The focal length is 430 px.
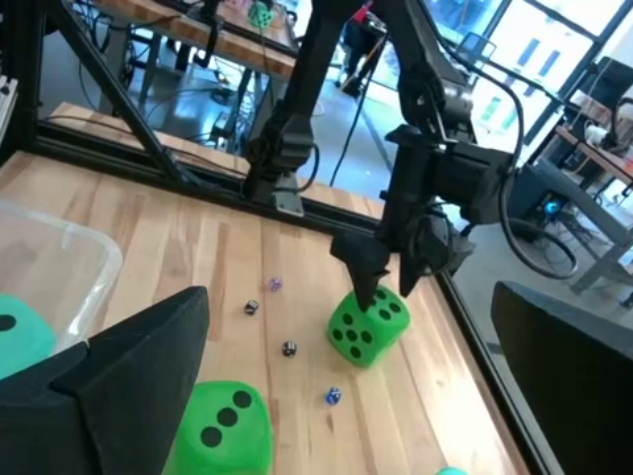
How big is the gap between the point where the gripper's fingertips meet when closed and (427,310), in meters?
0.656

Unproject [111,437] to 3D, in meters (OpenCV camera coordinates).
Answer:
(-0.031, 0.031, 0.066)

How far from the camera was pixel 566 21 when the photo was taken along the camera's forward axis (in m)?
4.343

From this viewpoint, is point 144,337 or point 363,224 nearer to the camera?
point 144,337

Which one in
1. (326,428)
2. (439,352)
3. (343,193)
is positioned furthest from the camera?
(343,193)

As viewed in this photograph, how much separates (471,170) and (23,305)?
41.7cm

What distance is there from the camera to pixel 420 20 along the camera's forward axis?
1.580 ft

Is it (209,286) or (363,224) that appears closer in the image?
(209,286)

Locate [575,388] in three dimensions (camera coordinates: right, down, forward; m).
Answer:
(0.048, 0.028, 0.078)

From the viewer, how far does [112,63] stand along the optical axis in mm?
1530

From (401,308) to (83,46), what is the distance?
535 mm

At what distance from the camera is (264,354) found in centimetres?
52.3

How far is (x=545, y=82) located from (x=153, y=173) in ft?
16.801

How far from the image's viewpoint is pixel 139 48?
108.67 inches

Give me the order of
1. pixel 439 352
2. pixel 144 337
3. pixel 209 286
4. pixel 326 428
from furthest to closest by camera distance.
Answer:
pixel 439 352
pixel 209 286
pixel 326 428
pixel 144 337

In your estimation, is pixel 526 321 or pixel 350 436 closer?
pixel 526 321

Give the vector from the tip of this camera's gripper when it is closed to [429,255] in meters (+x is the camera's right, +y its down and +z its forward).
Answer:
(0.114, 0.002, 0.371)

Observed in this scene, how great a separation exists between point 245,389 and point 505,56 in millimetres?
5302

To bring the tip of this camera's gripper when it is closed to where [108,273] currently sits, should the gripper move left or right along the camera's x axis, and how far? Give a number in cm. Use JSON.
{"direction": "left", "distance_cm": 17.3}

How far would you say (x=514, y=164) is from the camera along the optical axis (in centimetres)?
42.6

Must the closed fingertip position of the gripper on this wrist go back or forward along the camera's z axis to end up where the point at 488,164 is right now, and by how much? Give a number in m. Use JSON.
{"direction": "forward", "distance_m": 0.312}

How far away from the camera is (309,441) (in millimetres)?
456

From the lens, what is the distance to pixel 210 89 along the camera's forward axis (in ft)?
9.788

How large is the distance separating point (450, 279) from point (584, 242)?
3281 millimetres

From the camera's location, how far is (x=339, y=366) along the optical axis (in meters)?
0.556

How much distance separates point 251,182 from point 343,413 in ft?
1.316

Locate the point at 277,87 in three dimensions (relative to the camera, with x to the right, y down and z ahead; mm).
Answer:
(-148, -571, 1639)
